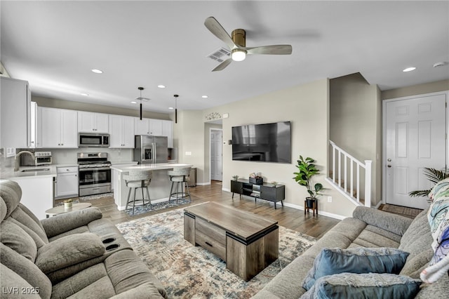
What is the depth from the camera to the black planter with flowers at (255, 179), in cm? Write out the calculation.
Edge pixels: (248, 179), (263, 179)
True size across the view ≈ 36.5 cm
Apparent size = 263 - 248 = 15 px
Focal length ≈ 190 px
Distance from the camera = focal length · true size / apparent size = 190 · 36.5 / 15 = 462.3 cm
